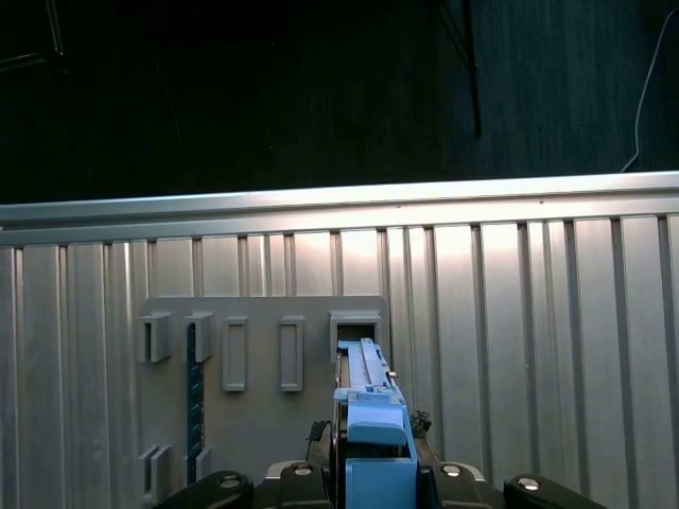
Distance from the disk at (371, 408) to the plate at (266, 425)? Around 235mm
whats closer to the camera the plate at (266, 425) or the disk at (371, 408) The disk
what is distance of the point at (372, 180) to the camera Around 1149mm
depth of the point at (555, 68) Around 1143mm
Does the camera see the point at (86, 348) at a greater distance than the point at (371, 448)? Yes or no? Yes
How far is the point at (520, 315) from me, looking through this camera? Around 351mm
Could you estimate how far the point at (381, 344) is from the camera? Around 341mm
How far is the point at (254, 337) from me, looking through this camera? Around 342mm
